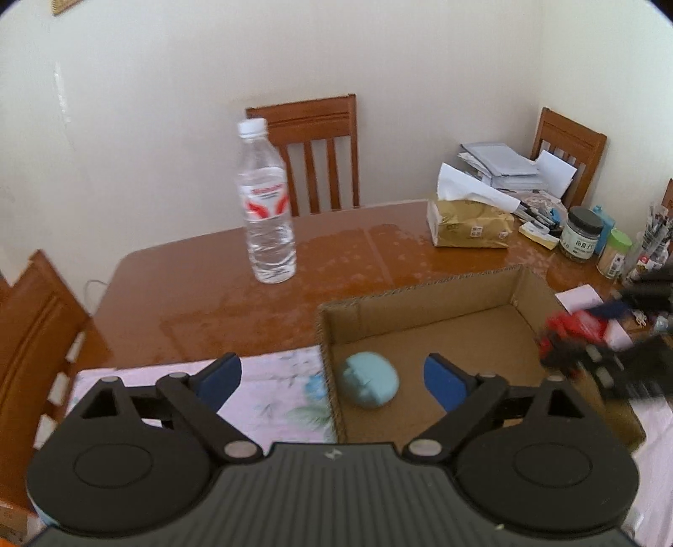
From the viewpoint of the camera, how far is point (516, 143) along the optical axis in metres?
1.210

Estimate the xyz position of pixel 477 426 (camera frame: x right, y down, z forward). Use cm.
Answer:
(3.7, 3.7, 6.8)

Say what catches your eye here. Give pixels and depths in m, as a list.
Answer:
- blue case [369,385]: 0.267 m

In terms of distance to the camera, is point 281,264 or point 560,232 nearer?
point 281,264

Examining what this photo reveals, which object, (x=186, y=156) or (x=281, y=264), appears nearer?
(x=281, y=264)

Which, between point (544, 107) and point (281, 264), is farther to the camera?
point (544, 107)

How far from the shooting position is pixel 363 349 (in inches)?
12.86

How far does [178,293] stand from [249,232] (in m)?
0.159

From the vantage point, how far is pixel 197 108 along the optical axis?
908 millimetres

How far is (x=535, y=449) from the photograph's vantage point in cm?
5.1

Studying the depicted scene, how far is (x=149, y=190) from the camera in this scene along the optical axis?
105.4 centimetres

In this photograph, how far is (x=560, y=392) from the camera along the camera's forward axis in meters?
0.074

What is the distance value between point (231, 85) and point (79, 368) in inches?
38.66

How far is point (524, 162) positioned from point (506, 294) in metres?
1.007

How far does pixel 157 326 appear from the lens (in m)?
0.385

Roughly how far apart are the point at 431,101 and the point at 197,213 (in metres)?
1.041

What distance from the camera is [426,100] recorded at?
1.042 metres

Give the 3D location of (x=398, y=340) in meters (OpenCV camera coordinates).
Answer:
(0.070, 0.062, 0.332)
